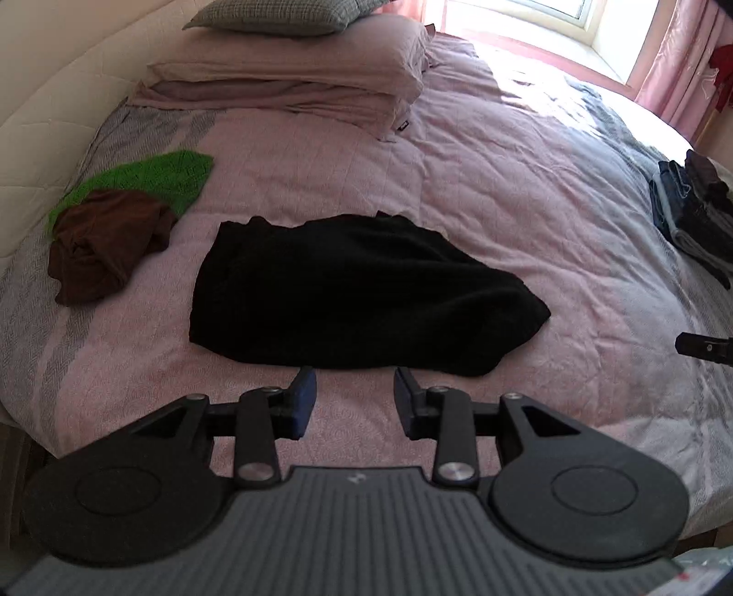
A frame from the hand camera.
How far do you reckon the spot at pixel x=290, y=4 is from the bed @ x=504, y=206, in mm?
633
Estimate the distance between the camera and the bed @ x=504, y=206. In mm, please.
585
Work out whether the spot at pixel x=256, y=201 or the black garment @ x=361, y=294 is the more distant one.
spot at pixel x=256, y=201
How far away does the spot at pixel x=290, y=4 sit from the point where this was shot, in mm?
536
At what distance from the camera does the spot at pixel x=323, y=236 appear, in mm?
478
